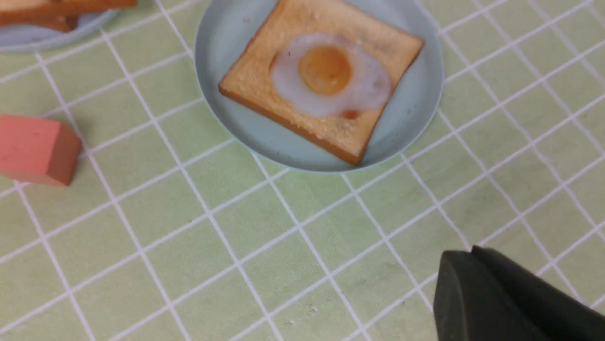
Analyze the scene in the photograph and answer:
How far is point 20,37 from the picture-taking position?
12.13 inches

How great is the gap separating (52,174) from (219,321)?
0.140m

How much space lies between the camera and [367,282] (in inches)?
11.50

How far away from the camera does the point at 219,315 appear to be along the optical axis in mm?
273

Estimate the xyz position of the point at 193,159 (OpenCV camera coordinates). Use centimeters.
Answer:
(-8.0, -1.2, 30.6)

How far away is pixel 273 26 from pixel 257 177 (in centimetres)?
12.1

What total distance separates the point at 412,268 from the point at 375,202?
0.053 meters

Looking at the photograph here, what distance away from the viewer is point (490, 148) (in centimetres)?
34.3

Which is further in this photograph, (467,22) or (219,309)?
(467,22)

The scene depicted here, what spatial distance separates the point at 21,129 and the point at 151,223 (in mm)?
95

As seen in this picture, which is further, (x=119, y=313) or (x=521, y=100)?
(x=521, y=100)

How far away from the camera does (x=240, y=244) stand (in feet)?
0.951

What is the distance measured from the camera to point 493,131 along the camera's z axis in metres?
0.349

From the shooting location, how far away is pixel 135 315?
0.875ft

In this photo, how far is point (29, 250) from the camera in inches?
10.69

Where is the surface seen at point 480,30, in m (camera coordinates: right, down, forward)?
(0.157, -0.130, 0.385)
